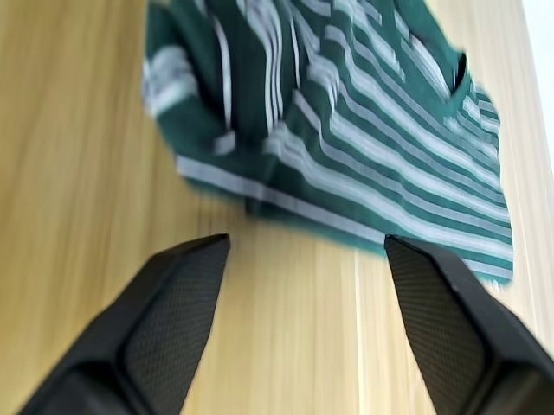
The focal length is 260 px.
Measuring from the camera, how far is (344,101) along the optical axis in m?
0.161

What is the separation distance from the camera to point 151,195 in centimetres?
10.3

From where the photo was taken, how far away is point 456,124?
253mm

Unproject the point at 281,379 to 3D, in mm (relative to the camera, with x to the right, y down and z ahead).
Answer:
(2, 76, 127)

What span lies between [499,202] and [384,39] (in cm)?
21.9

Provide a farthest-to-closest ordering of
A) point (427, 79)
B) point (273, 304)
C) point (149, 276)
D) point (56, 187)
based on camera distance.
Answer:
point (427, 79)
point (273, 304)
point (56, 187)
point (149, 276)

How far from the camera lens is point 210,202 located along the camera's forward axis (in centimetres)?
11.4

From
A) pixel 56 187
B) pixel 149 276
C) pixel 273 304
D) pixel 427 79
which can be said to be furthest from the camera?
pixel 427 79

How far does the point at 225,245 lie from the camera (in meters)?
0.091

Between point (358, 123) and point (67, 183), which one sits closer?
point (67, 183)

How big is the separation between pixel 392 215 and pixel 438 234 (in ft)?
0.208

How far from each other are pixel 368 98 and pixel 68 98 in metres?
0.165

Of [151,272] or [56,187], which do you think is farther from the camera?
[56,187]

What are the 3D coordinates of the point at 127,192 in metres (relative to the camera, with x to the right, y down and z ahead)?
(-0.057, -0.012, 0.100)

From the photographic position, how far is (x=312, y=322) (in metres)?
0.142

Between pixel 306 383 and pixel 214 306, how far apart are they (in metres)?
0.081

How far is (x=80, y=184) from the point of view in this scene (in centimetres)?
9.3

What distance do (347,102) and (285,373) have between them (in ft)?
0.518

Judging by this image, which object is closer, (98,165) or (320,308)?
(98,165)

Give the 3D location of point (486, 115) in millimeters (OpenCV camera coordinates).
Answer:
(239, -124, 302)

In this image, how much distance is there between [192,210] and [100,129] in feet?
0.145

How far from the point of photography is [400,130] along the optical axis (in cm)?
20.1

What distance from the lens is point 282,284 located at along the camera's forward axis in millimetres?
133
